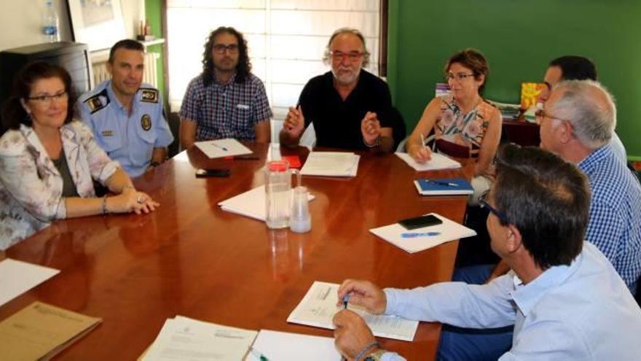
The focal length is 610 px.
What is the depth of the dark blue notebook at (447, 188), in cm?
236.3
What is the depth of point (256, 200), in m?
2.15
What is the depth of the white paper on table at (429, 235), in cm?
190.6
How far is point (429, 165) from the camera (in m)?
2.70
